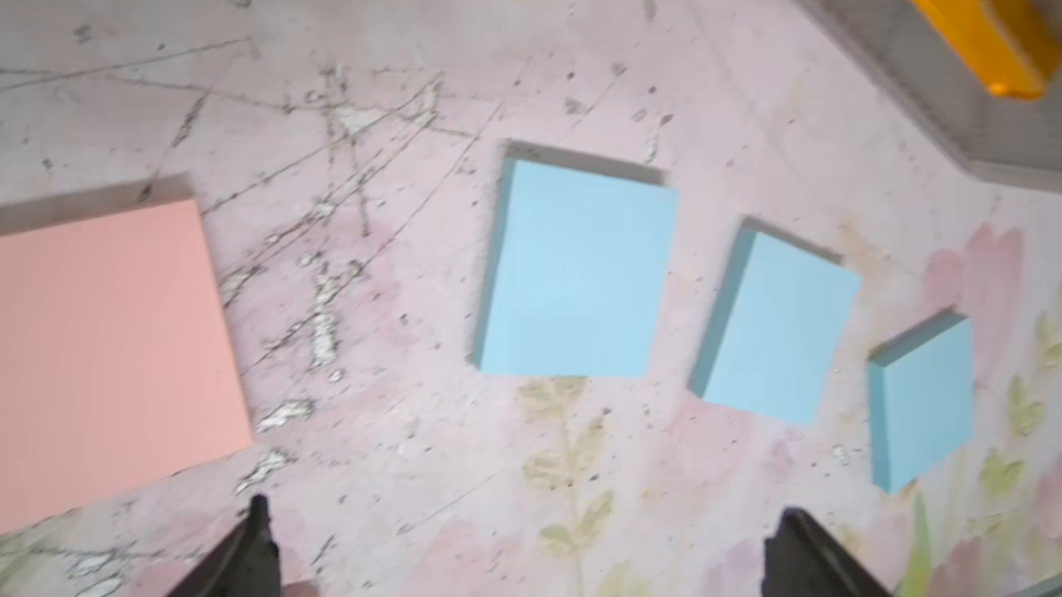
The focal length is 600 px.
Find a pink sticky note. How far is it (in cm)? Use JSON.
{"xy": [53, 337], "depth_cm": 17.0}
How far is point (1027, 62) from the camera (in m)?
0.13
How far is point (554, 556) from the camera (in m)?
0.26
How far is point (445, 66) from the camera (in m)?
0.21
